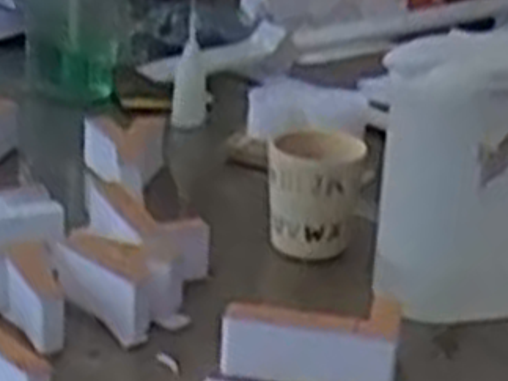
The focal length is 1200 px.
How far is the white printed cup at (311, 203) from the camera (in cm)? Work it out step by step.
Endpoints: (317, 128), (317, 262)
Real span ≈ 10.5 cm
Span in pixels = 262 − 128 = 134 px
Depth = focal length × real span ÷ span in pixels = 1200 × 10.5 ÷ 134 = 94.0 cm
